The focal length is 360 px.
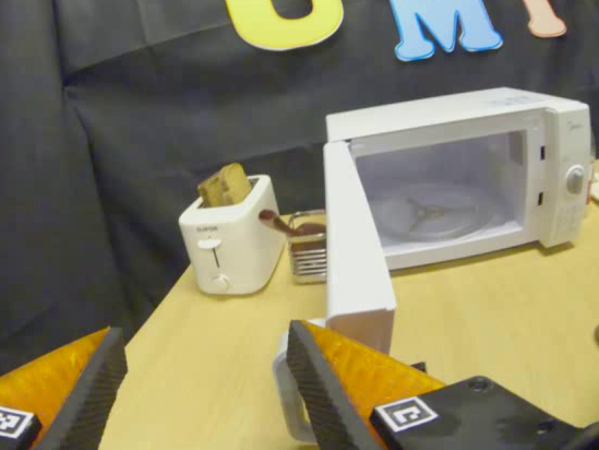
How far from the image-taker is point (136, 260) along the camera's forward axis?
97.7 centimetres

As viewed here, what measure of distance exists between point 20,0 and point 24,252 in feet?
2.591

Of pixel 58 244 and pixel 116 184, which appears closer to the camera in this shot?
pixel 58 244

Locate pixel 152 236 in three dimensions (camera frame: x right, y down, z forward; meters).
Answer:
(-0.426, 0.046, 0.955)

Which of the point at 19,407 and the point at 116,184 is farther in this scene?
the point at 116,184

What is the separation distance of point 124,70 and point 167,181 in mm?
369

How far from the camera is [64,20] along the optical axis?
2.170ft

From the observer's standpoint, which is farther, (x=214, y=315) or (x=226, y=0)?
(x=226, y=0)

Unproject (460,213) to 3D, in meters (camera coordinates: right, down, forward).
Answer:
(0.308, -0.012, 0.609)

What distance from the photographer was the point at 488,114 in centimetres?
44.4

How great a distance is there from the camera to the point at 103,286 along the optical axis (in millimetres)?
846

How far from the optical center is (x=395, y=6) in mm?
740

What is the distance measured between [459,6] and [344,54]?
422mm

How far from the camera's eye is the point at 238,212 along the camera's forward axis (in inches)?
21.61

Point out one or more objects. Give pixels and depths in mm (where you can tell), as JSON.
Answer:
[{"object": "light wooden tabletop", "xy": [200, 433], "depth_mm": 338}, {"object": "white toaster", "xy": [230, 249], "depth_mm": 565}, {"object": "white microwave oven", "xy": [483, 170]}]

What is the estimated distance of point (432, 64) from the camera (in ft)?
2.639

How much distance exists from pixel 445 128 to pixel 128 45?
813 mm

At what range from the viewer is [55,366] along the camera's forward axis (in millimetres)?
92
